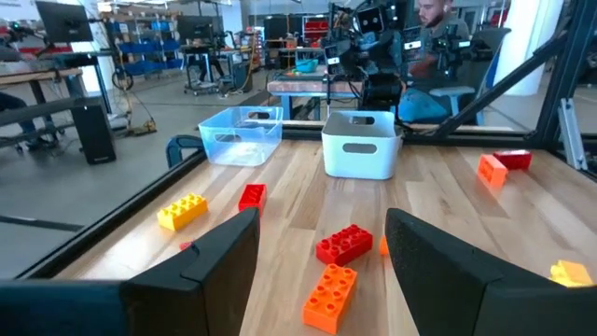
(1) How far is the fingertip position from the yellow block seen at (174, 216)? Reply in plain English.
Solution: Right now, the yellow block seen at (174, 216) is 35.2 cm from the gripper tips.
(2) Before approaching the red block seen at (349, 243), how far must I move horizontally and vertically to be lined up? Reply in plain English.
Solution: Lining the jaws up with the red block seen at (349, 243) requires a translation of 4.4 cm to the right and 13.7 cm down.
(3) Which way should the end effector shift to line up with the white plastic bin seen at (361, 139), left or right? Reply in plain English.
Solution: To bring the tool in line with the white plastic bin seen at (361, 139), nudge it right.
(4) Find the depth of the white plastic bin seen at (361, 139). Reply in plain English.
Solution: The picture puts the white plastic bin seen at (361, 139) at a depth of 51.0 cm.
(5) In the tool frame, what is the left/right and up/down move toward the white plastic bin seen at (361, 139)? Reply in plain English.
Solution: In the gripper's frame, pointing the fingers straight at the white plastic bin seen at (361, 139) calls for a shift of 9.1 cm to the right and 6.9 cm down.
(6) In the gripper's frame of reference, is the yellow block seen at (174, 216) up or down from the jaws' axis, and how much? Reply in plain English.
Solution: In the gripper frame, the vertical correction needed to align with the yellow block seen at (174, 216) is 14.2 cm down.
